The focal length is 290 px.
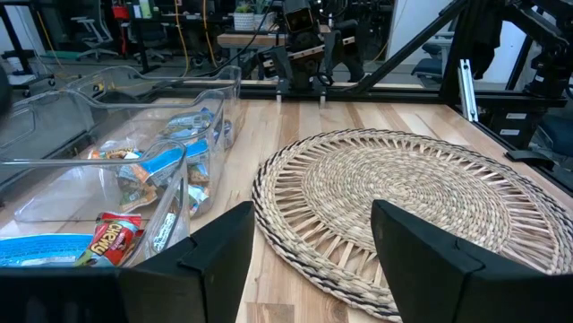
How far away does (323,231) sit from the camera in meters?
0.318

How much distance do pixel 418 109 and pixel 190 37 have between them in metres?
3.931

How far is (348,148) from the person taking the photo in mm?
486

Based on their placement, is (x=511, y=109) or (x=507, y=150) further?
(x=511, y=109)

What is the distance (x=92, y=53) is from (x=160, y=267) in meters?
5.365

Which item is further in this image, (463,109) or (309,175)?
(463,109)

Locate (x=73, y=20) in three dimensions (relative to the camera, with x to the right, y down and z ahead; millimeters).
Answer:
(-2910, -1949, 3878)

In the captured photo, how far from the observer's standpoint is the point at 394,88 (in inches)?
29.70

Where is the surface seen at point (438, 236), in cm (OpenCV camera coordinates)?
(3.9, 1.9, 7.5)

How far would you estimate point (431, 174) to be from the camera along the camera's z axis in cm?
42.1

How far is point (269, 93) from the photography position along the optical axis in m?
0.726

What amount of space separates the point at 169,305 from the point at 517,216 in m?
0.418

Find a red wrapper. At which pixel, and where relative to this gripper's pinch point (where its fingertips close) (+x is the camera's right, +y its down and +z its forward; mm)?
(112, 240), offset (-148, 40, 115)

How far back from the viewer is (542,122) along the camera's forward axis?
0.774 meters

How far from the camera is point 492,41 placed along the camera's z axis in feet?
2.206

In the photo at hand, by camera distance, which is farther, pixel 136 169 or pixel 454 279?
pixel 136 169

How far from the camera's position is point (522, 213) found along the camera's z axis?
0.347 meters

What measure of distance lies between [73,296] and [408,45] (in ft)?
2.437
